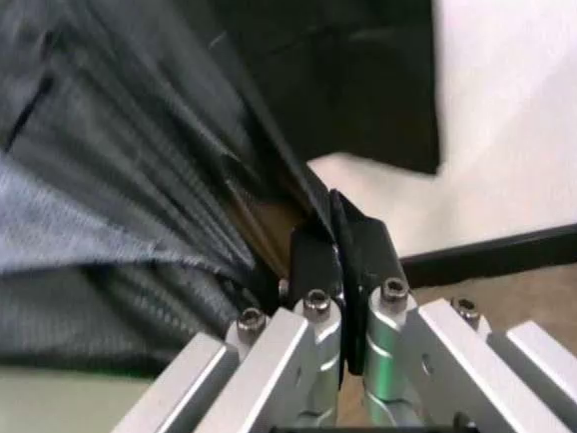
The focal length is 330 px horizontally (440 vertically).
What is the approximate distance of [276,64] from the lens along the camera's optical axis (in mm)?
337

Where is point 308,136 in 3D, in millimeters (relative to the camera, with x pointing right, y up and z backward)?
(24, 71, -382)

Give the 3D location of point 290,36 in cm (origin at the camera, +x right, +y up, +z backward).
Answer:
(0.2, 13.4, -32.0)

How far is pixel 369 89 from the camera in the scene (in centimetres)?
32.3

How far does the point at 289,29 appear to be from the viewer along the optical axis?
316 millimetres

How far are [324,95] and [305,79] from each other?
24 mm

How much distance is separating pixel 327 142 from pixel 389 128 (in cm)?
7.3

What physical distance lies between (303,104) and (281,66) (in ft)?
0.14

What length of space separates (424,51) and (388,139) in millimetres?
83

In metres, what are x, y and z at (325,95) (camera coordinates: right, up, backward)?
(0.040, 0.097, -0.347)

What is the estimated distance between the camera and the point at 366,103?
333mm

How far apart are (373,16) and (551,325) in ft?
1.21

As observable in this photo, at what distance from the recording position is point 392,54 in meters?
0.29

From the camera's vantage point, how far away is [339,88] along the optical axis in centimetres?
33.5

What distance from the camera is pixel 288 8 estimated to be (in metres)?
0.31

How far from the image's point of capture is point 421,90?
0.998ft

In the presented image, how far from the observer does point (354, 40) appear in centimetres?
30.0
